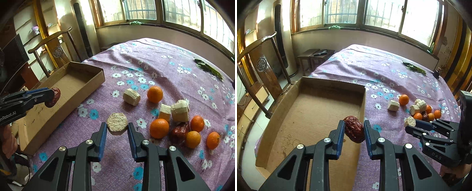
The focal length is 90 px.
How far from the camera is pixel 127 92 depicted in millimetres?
186

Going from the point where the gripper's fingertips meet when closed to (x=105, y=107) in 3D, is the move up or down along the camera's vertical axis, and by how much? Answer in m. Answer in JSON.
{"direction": "up", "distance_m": 0.023}

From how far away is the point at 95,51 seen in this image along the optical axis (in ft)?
5.62

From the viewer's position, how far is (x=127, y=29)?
1131 millimetres

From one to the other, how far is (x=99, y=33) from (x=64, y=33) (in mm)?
1312

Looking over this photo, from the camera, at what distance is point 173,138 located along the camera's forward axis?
0.13 metres

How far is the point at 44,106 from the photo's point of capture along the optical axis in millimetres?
220

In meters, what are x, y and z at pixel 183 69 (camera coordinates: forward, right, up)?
(0.254, 0.253, 0.119)

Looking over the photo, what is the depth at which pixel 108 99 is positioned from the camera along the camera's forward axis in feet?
0.71

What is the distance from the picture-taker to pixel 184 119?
0.392ft

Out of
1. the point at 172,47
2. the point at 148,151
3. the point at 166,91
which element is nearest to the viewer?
the point at 148,151

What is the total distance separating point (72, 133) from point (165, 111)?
188 mm

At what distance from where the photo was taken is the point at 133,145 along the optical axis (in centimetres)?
7.5

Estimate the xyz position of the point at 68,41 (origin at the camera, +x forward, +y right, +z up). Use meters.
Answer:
(1.384, -1.011, 1.262)

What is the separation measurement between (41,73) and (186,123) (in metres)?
2.32

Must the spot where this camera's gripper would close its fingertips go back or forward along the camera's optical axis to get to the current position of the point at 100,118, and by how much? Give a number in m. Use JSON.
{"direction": "forward", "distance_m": 0.056}

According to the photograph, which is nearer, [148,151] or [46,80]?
[148,151]

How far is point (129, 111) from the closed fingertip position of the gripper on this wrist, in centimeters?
6.4

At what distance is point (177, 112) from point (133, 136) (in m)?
0.10

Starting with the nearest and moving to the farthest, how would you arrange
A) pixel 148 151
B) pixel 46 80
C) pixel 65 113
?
pixel 148 151 → pixel 65 113 → pixel 46 80

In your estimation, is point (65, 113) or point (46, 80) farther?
point (46, 80)

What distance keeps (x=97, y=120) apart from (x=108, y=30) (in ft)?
6.15

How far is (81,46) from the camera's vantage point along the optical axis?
1.58m

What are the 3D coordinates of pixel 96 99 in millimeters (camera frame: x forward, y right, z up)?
(222, -50, 4)

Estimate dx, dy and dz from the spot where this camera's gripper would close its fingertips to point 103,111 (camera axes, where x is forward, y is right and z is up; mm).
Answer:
(63, -28, 15)

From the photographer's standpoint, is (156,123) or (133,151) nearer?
(133,151)

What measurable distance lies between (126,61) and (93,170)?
35.5 centimetres
